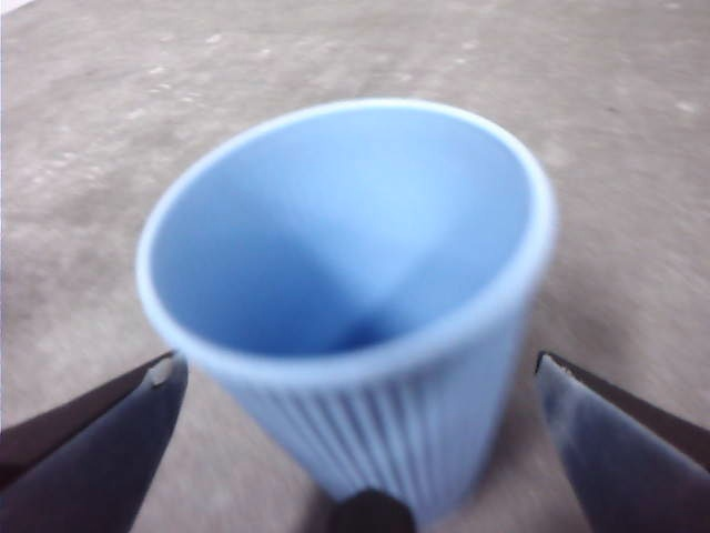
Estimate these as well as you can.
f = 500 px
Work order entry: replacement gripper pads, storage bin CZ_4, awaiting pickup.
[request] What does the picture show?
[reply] An empty light blue cup with a ribbed outside stands on a mottled grey-brown surface between two dark gripper fingers.
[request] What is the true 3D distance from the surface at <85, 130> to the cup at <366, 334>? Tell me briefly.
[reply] About 34.5 cm, straight-line.
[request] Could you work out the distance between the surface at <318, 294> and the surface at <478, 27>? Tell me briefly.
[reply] Around 34.9 cm, point to point.
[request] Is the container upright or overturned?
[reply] Upright
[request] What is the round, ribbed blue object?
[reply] A cup
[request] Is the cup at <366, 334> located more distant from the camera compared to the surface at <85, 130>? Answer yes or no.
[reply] No
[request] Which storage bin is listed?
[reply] The listed storage bin is CZ_4.
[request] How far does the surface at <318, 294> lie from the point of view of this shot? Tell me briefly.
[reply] Estimated at 14.6 cm.
